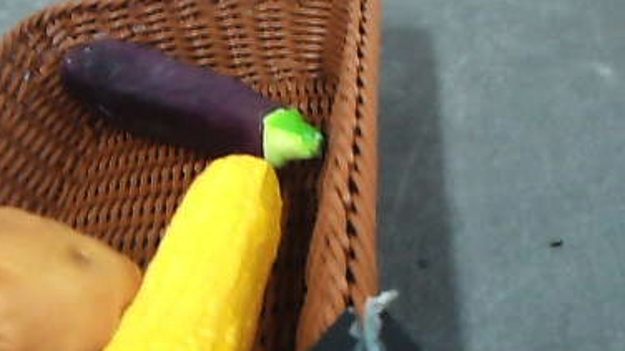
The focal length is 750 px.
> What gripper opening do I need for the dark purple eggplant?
Close to 39 mm.
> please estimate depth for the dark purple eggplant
About 340 mm from the camera.
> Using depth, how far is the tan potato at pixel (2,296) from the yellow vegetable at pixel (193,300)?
The distance is about 58 mm.
